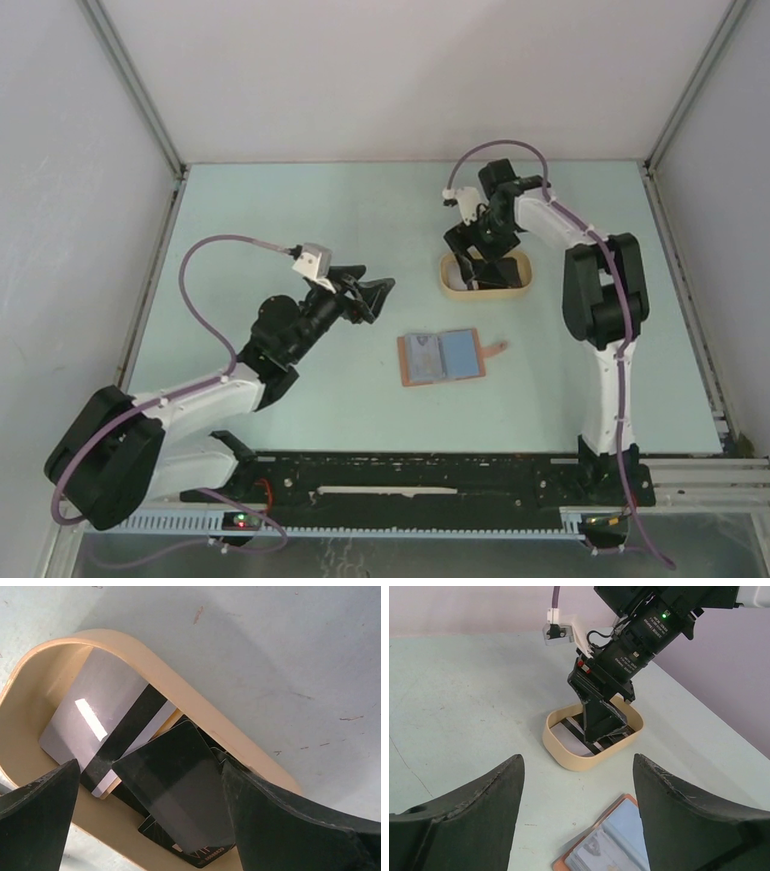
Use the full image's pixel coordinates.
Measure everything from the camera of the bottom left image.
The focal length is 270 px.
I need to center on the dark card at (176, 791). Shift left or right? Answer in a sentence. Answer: Measured against the claw, the dark card at (176, 791) lies right.
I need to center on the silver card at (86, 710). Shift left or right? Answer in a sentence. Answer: Measured against the claw, the silver card at (86, 710) lies left.
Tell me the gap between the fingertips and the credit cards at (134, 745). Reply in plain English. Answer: Distance from the fingertips to the credit cards at (134, 745): 0.6 inches.
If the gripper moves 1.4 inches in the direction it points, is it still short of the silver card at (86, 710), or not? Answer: No
